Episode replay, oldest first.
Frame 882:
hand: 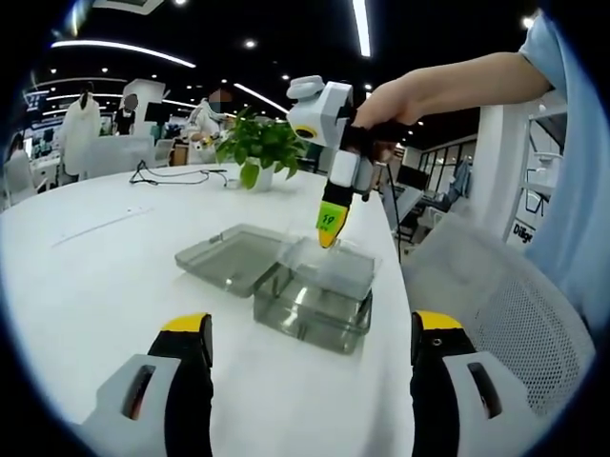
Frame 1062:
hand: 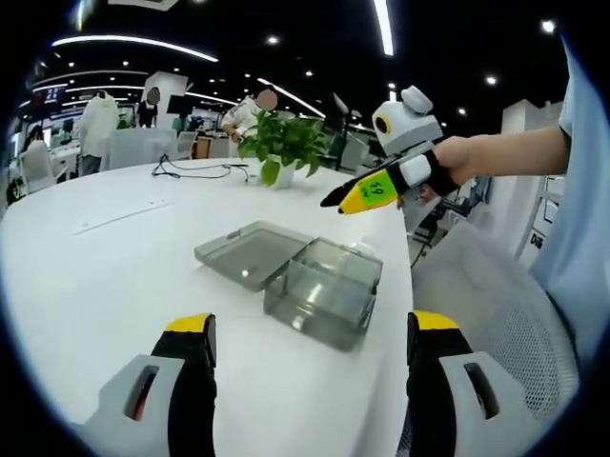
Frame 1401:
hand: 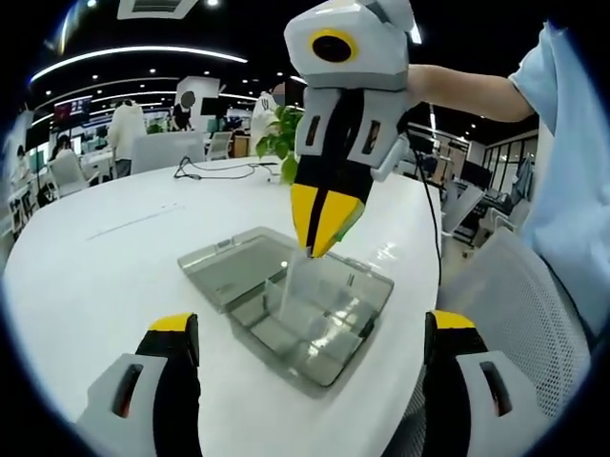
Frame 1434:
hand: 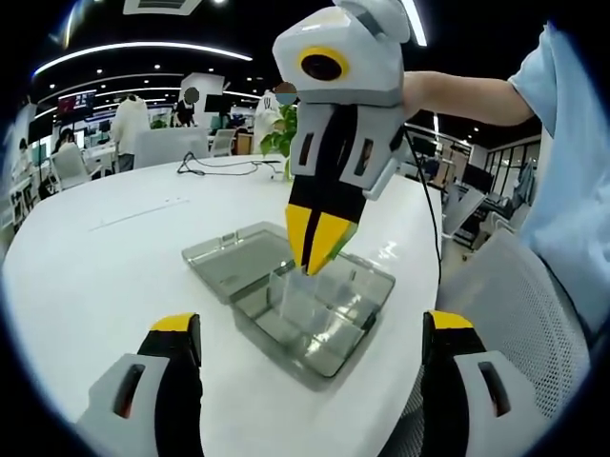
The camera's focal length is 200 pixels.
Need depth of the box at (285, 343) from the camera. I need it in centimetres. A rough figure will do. 18 cm.
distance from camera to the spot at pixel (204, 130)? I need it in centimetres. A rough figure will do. 101 cm.
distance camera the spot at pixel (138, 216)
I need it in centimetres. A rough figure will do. 33 cm.
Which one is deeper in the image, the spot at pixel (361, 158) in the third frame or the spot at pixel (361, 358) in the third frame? The spot at pixel (361, 358) in the third frame.
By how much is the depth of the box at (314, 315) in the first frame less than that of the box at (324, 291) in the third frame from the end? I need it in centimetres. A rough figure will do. 11 cm.
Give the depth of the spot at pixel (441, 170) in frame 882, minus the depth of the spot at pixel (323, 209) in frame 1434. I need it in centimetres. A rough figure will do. 428 cm.
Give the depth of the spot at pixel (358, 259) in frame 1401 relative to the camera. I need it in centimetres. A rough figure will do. 35 cm.
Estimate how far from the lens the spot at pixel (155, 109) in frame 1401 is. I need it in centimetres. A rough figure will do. 374 cm.
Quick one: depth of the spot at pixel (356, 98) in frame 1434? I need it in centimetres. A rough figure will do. 11 cm.
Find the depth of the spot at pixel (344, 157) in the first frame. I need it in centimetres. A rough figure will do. 18 cm.
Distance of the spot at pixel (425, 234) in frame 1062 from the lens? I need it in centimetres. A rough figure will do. 276 cm.
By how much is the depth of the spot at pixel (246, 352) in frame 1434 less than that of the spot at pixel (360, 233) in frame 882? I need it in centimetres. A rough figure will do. 39 cm.
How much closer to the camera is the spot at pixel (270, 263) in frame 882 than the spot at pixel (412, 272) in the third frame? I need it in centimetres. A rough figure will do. 7 cm.
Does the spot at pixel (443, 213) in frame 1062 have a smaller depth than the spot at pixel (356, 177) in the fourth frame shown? No.
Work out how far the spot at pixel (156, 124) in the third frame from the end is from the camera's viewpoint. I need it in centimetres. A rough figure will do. 291 cm.
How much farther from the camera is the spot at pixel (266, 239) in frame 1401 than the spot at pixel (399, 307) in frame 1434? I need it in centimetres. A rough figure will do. 7 cm.
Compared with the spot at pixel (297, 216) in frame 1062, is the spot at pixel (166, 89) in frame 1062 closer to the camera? No.
